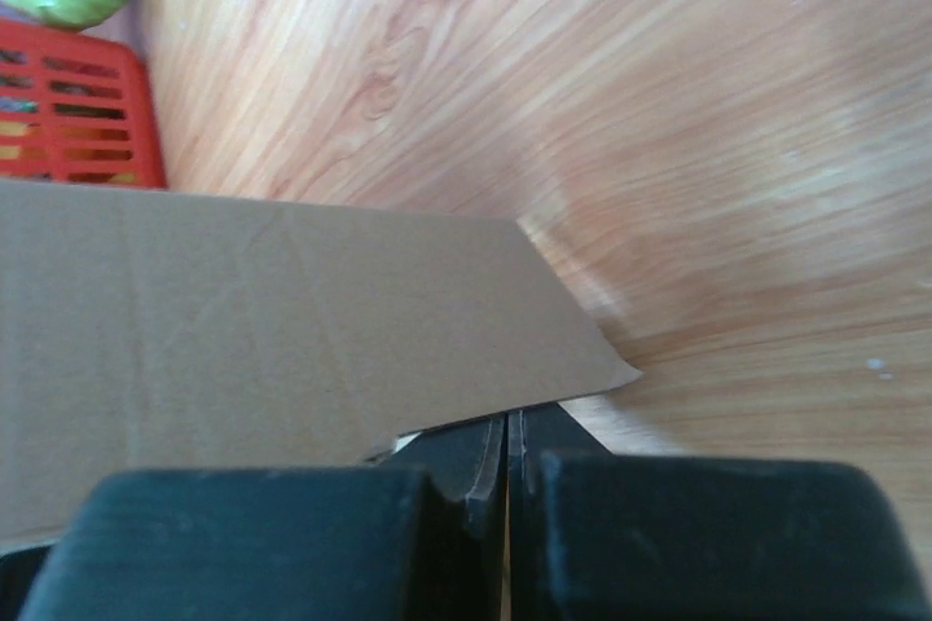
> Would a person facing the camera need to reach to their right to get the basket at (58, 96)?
yes
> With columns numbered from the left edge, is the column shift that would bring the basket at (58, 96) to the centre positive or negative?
positive
